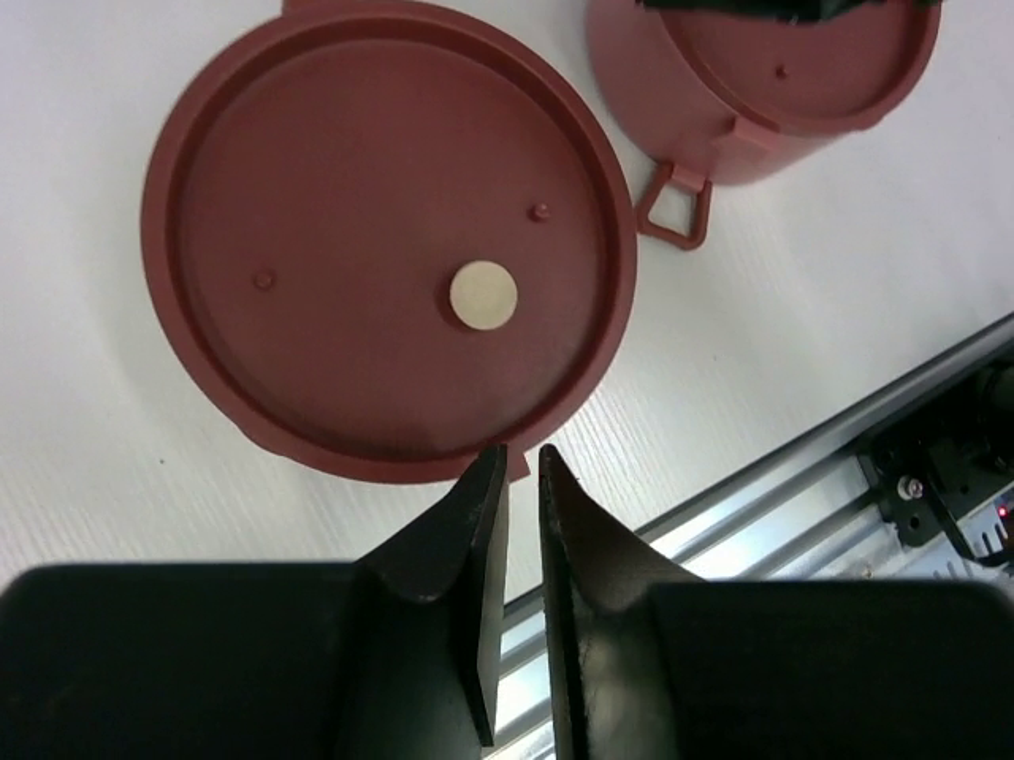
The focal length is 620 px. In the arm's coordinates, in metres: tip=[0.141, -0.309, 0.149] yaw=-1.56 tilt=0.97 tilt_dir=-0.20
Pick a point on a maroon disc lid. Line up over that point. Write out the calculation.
Maroon disc lid: pixel (388, 241)
Spot straight below the gripper: (435, 442)
Offset right in the picture ≈ -0.028 m
Offset up in the picture ≈ 0.064 m
Picture right, in the arm's axes = (cos(yaw), sin(yaw)) = (cos(-1.56), sin(-1.56)) = (0.011, -1.000)
Picture up, in the arm's axes = (-sin(yaw), cos(yaw)) = (1.000, 0.011)
Move = offset right · picture right + offset up · picture up = -0.028 · (0.011, -1.000) + 0.064 · (1.000, 0.011) = (0.064, 0.029) m
New position = tip + move = (0.141, -0.309) + (0.064, 0.029) = (0.205, -0.280) m
Length of the move = √(0.064² + 0.029²) = 0.070 m
Lined up already (within 0.02 m)? 0.070 ≥ 0.02, so no
